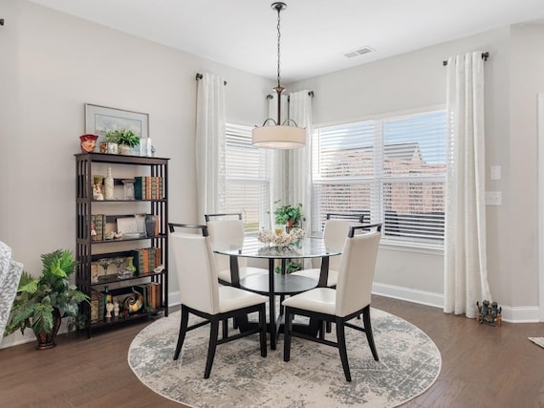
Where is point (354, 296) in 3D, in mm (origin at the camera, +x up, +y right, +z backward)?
(-628, 557, -2561)

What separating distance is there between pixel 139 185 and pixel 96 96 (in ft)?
3.05

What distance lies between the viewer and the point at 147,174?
13.2 feet

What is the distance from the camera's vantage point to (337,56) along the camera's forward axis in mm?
4460

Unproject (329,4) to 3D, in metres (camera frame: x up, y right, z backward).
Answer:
(1.70, 0.49, -3.22)

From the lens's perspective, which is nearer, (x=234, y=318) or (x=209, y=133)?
(x=234, y=318)

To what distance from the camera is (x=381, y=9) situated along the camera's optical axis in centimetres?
330

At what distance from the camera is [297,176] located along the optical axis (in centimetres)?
527

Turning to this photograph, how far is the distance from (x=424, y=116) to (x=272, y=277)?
8.73 ft

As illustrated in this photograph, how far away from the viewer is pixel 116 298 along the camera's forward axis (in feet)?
12.2

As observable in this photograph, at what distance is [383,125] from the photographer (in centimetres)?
458

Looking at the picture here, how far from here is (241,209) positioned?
510cm

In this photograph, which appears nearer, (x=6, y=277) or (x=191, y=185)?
(x=6, y=277)

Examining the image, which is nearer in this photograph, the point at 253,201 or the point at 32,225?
the point at 32,225

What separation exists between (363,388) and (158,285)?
2297 mm

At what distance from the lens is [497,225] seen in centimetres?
372

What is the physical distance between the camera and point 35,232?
3.26 m

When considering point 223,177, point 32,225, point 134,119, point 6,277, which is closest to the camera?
point 6,277

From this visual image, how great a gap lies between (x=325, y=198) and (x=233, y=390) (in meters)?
3.27

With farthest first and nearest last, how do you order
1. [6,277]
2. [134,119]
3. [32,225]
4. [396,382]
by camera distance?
1. [134,119]
2. [32,225]
3. [396,382]
4. [6,277]

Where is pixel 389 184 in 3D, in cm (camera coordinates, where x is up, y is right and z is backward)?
(23, 142, -457)

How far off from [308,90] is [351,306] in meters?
3.53

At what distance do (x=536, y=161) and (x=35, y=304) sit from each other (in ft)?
15.1
